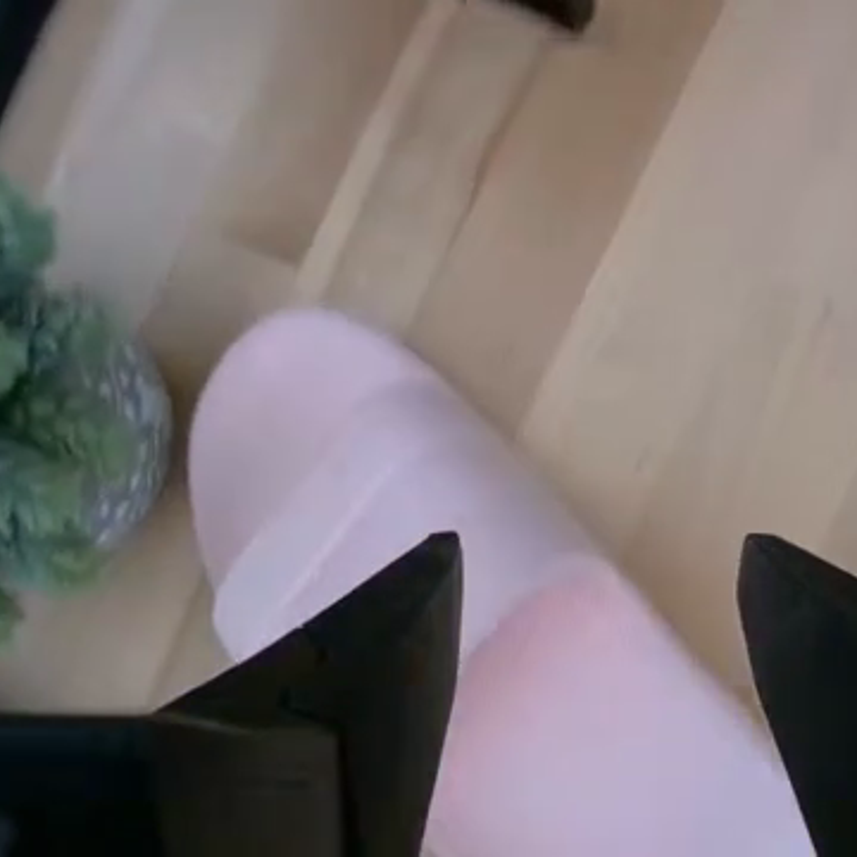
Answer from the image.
<question>whats the distance gripper tips -> the pale pink slide
I need it in centimeters. Format: JSON</question>
<answer>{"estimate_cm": 11.4}</answer>
